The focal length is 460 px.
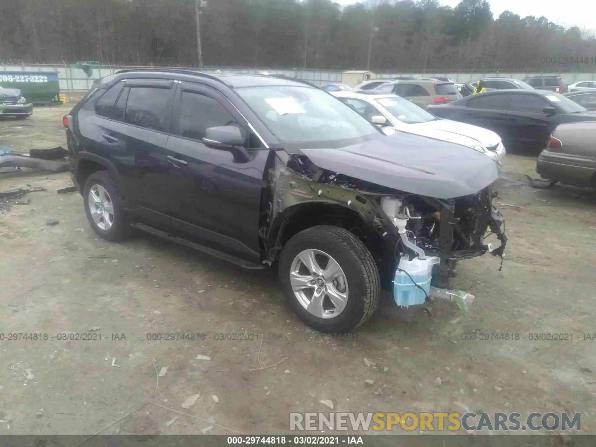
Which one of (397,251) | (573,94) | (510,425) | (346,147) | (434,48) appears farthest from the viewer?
(434,48)

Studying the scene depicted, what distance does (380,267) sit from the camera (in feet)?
11.4

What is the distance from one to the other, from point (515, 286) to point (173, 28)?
51.3 meters

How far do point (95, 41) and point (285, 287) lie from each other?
168 ft

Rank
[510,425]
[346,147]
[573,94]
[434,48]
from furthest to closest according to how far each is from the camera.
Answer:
1. [434,48]
2. [573,94]
3. [346,147]
4. [510,425]

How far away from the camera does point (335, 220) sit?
11.6 ft

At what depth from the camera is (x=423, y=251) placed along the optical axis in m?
3.20

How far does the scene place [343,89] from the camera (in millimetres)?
18125

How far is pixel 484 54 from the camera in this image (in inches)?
1945

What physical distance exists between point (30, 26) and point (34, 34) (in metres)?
0.77

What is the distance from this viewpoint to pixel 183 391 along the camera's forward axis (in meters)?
2.90

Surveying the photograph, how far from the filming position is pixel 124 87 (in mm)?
4789

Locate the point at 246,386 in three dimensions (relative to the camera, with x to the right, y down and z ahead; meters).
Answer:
(-0.33, 1.05, 2.96)

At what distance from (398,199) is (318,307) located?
3.30 ft

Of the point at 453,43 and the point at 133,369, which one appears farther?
the point at 453,43

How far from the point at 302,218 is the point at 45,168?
6188mm

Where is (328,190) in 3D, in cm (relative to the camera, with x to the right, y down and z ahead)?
(22, -24, 333)

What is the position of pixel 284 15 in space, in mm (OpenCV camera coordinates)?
(-1526, -23447, 51875)

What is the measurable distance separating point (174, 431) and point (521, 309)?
2.97 meters

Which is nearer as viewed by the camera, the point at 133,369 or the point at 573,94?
the point at 133,369

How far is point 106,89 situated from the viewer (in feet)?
16.4

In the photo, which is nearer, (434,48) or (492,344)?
(492,344)

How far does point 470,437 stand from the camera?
2.61 m
